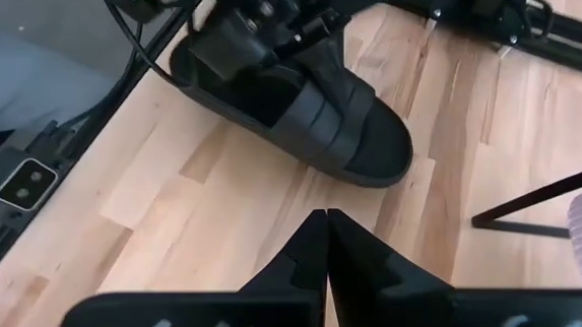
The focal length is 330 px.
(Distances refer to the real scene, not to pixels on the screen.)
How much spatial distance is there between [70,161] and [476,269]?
433mm

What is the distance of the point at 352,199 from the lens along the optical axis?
35.1 cm

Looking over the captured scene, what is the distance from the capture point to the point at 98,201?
33.5cm

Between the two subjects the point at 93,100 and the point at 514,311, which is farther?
the point at 93,100

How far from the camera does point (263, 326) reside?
3.5 centimetres

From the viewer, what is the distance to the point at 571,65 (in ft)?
1.453

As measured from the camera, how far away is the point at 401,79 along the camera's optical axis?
1.379ft

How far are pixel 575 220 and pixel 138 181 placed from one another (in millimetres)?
367

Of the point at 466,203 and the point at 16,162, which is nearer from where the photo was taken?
the point at 16,162

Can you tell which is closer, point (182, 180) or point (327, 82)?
point (327, 82)

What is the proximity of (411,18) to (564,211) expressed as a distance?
0.312m

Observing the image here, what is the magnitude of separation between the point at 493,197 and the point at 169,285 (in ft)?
1.154

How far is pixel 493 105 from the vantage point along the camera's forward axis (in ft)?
1.351

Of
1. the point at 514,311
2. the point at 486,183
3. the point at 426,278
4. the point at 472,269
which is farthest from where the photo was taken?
the point at 486,183

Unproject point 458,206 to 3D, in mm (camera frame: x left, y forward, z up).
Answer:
(-183, 354, -47)

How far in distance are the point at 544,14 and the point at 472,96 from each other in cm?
16.1

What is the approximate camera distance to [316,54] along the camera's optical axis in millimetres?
243

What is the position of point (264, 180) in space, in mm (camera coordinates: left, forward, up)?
(28, 354, -18)

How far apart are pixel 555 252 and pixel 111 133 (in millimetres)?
496

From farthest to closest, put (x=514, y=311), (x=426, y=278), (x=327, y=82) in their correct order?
(x=327, y=82)
(x=426, y=278)
(x=514, y=311)

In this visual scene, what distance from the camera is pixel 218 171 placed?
13.98 inches

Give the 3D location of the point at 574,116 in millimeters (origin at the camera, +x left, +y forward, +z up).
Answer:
(-367, 413, 61)

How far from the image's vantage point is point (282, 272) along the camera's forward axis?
6.4cm
